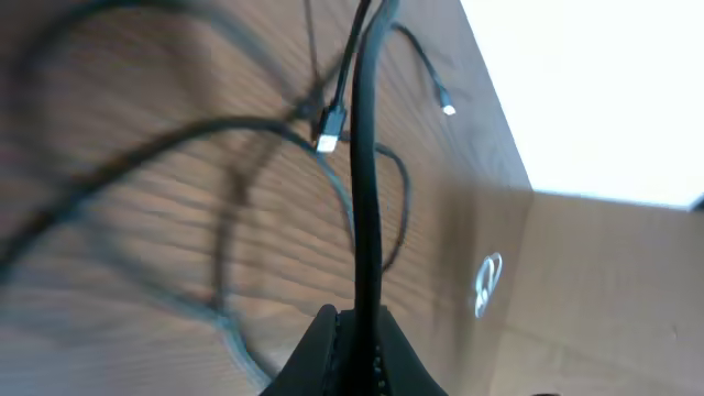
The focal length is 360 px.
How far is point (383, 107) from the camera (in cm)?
29.6
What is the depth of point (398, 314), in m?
0.39
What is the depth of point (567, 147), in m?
0.77
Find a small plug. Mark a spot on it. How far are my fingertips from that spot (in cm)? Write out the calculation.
Where the fingertips would meet: at (350, 324), depth ≈ 9.5 cm
Small plug: at (333, 116), depth ≈ 23.9 cm
Ahead = object depth - fingertip depth = 23.9 - 9.5 = 14.4 cm
Right of the fingertips ≈ -1.3 cm
Down from the fingertips ≈ -8.9 cm
Distance = √(ahead² + right² + down²) = √(14.4² + (-1.3)² + (-8.9)²) = 17.0 cm
